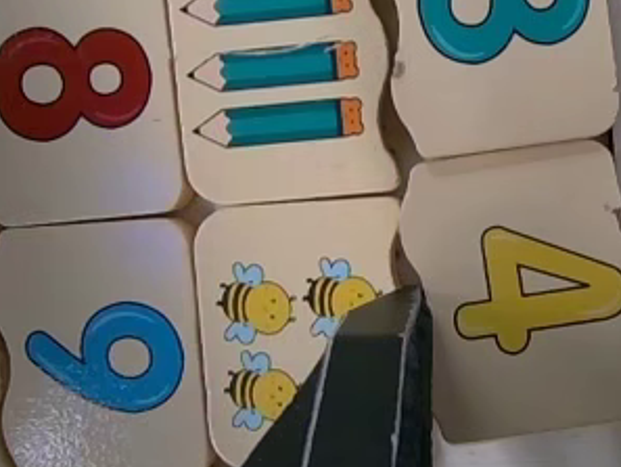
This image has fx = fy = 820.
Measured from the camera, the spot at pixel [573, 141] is 9.9 cm away.
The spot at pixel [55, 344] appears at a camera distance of 11.6 cm.
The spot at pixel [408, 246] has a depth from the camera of 10.0 cm.
